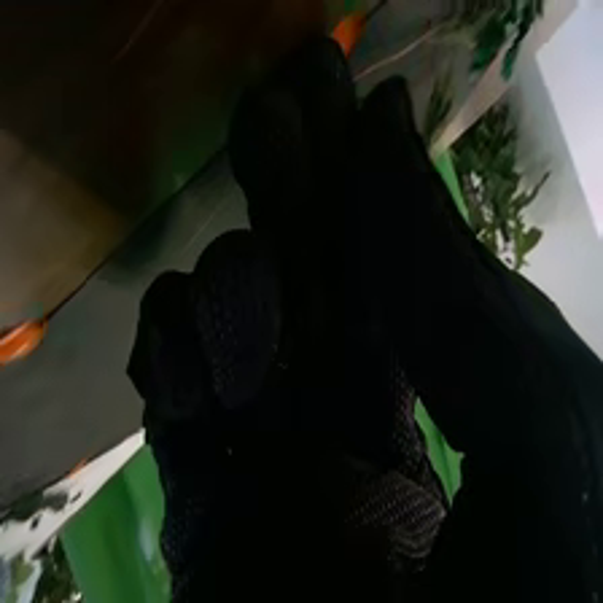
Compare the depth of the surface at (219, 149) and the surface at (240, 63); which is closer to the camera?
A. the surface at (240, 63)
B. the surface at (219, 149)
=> A
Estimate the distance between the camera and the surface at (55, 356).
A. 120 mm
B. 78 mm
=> A
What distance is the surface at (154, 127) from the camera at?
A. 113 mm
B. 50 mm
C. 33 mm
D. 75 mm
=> D
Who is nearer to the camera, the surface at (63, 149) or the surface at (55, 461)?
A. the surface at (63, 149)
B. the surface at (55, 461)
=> A
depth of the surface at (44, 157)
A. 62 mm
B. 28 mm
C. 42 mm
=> A
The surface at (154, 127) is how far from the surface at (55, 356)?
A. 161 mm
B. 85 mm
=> B
